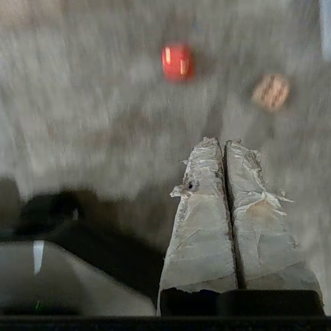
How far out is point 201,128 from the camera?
0.567m

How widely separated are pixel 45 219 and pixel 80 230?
0.303ft

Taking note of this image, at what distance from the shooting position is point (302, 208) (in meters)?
0.562

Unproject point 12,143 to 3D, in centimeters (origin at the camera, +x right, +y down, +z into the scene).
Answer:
(-32.0, -4.6, 65.2)

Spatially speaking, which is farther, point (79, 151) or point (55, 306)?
point (79, 151)

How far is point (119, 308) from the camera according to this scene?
1.320ft

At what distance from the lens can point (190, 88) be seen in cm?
55.4

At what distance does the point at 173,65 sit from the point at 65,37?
228 millimetres

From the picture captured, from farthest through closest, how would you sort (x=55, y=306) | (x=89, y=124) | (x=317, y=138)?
(x=89, y=124) → (x=317, y=138) → (x=55, y=306)

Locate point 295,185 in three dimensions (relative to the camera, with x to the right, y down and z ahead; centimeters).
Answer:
(25.4, 4.0, 55.5)

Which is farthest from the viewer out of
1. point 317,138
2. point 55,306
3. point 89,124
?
point 89,124

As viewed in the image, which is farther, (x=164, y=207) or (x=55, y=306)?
(x=164, y=207)

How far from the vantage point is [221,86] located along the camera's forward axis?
54.2cm

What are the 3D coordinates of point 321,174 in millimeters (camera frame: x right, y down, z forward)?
(300, 18, 540)

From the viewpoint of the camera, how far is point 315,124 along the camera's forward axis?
1.715 ft

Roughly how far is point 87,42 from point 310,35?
1.334 ft

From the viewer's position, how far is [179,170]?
1.949ft

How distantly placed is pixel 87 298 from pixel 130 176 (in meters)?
0.269

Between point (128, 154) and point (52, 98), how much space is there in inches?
7.41

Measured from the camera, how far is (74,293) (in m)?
0.397

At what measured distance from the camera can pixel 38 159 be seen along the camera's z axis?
64.9 centimetres

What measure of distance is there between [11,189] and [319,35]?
0.692 m
